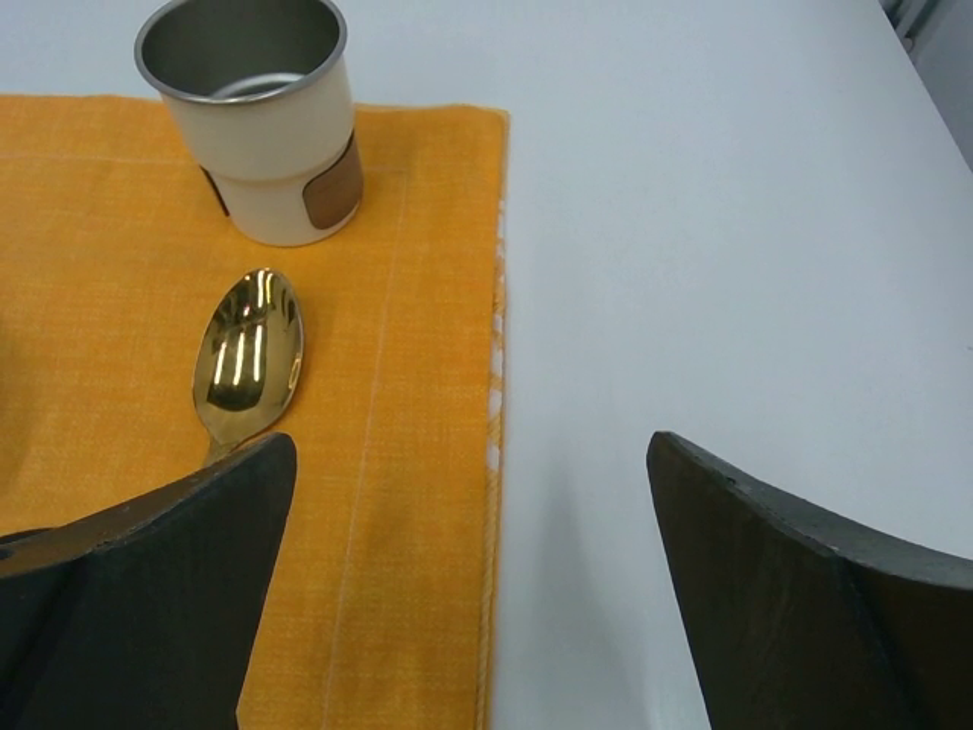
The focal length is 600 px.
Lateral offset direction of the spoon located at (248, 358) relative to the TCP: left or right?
left

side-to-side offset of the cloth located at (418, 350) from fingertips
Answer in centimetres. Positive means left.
2.4

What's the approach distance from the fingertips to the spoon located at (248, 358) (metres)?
0.064

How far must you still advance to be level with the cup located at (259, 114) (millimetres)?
127

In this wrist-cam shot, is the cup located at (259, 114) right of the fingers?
no

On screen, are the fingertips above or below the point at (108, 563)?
above

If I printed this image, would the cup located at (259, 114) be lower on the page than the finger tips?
no

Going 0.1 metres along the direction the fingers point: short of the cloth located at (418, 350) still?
no

